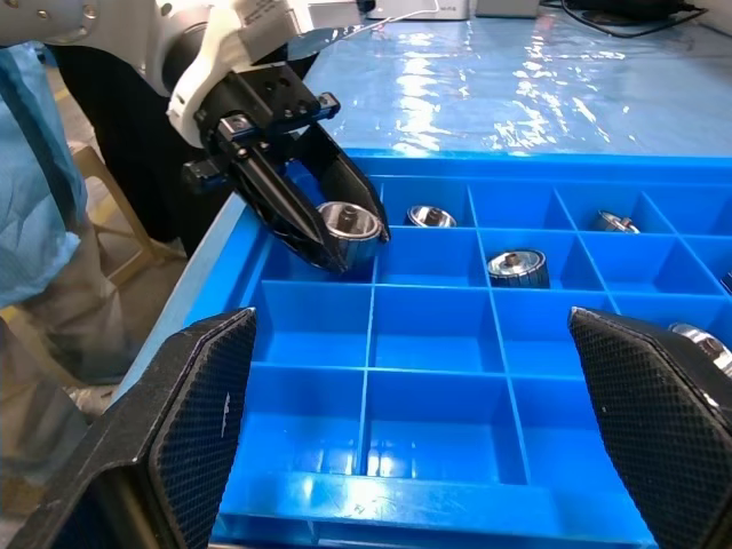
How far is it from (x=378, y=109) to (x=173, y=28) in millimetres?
296

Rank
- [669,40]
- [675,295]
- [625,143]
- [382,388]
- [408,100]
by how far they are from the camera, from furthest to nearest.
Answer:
[669,40] → [408,100] → [625,143] → [675,295] → [382,388]

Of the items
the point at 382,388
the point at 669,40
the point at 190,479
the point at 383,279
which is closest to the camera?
the point at 190,479

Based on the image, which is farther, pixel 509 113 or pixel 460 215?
pixel 509 113

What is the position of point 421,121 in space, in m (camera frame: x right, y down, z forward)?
(0.068, -0.160, 0.468)

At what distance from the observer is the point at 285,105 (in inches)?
8.27

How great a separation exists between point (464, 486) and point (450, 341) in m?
0.103

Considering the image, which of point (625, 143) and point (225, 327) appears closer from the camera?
point (225, 327)

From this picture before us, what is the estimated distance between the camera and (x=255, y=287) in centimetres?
20.6

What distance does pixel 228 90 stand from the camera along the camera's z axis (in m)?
0.206

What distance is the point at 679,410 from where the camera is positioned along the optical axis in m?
0.066

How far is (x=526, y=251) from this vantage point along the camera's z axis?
242 mm

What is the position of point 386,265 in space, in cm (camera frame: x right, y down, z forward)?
(1.7, -0.5, 25.9)

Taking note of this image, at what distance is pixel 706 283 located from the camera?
0.727 feet

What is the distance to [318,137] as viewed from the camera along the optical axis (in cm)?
24.7

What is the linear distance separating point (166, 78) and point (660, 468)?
0.900 ft

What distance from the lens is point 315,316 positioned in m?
0.222

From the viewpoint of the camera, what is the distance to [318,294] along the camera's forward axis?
21.5 cm

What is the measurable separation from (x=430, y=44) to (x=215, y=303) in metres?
0.694

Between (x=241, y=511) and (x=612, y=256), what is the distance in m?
0.227

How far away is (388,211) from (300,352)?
11.5 cm

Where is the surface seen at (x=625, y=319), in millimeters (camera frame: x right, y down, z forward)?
(52, 9, 86)

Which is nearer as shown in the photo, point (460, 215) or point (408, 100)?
point (460, 215)
